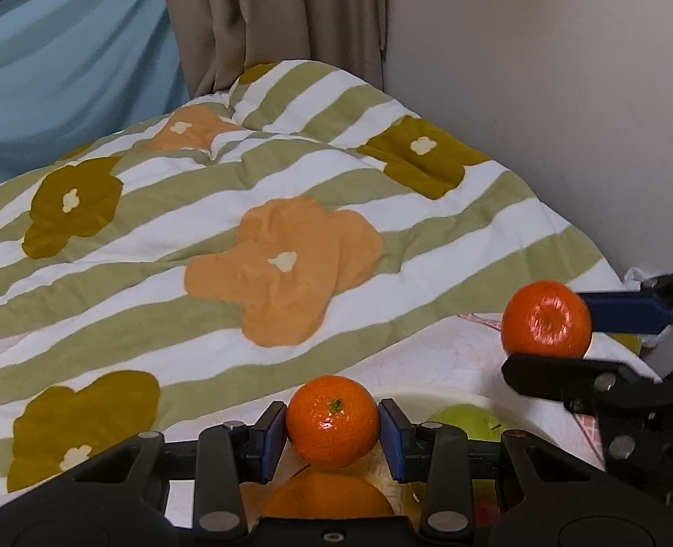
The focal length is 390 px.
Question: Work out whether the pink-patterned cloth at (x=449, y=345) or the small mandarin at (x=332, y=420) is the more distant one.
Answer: pink-patterned cloth

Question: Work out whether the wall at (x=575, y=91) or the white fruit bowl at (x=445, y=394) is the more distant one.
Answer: wall

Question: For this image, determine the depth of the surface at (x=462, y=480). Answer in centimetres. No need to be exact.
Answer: 7

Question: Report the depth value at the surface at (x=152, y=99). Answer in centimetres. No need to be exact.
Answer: 108

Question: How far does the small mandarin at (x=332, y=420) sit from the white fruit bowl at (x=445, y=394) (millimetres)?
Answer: 72

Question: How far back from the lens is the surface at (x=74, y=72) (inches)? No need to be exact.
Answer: 34

